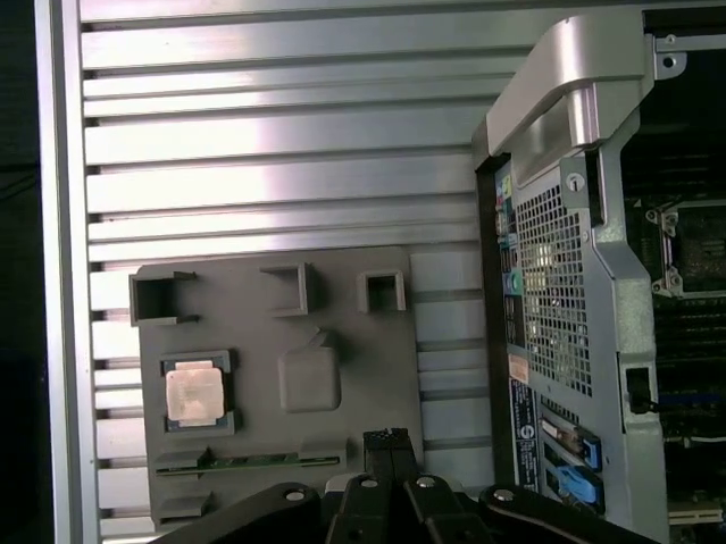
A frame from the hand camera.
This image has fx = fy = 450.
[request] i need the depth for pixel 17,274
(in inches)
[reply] 47.0 in or so.
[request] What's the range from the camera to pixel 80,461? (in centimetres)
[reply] Maybe 36.0 cm.
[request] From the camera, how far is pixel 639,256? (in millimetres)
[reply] Roughly 346 mm.
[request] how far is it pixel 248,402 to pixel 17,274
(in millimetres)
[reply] Approximately 1191 mm.
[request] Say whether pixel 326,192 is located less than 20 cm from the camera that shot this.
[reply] no
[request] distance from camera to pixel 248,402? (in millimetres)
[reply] It's roughly 354 mm from the lens.
